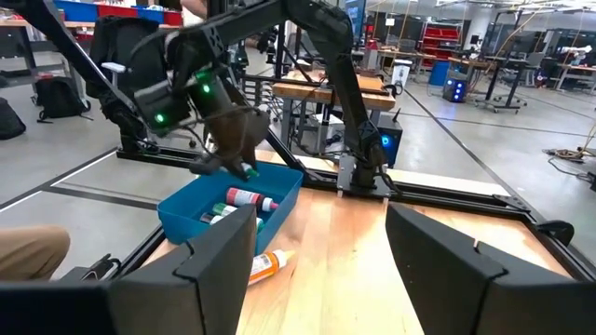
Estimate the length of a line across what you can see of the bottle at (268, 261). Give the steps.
True size ≈ 3.3 cm
Endpoints: (264, 253), (274, 273)
Size in the image = √((274 - 264)² + (273 - 253)²) = 22 px
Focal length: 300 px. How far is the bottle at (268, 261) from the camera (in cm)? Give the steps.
Depth = focal length × true size / size in the image = 300 × 3.3 / 22 = 45.0 cm
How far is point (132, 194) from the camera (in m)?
2.179
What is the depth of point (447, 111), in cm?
524.5
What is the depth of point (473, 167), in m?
3.166
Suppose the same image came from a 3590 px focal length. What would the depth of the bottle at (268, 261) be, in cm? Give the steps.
Depth = focal length × true size / size in the image = 3590 × 3.3 / 22 = 538.5 cm
